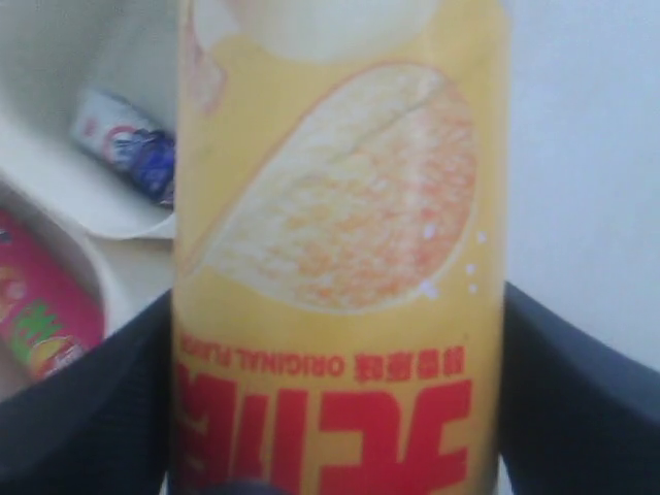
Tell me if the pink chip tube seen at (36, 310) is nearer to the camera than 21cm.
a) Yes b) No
b) No
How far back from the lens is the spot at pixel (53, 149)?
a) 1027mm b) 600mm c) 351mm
c) 351mm
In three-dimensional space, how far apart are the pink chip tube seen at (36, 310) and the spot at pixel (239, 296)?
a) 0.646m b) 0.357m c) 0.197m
b) 0.357m
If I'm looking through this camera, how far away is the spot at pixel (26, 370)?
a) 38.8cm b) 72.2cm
a) 38.8cm
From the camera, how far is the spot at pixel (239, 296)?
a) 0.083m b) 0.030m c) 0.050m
a) 0.083m
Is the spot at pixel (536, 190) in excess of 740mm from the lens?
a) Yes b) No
b) No
